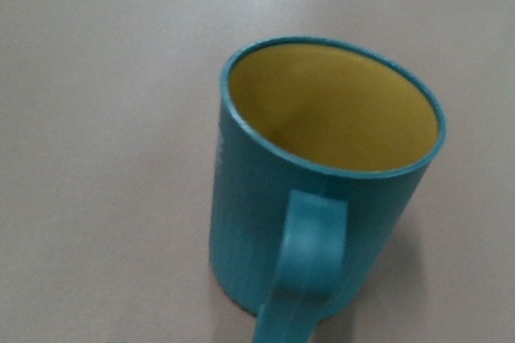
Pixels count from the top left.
Please tell me whether the handle or the cup is farther from the camera.
the cup
What's the span of the cup along its longest direction in millimeters?
118 mm
How wide is the cup, so I know how far to open the claw in millimeters?
70 mm
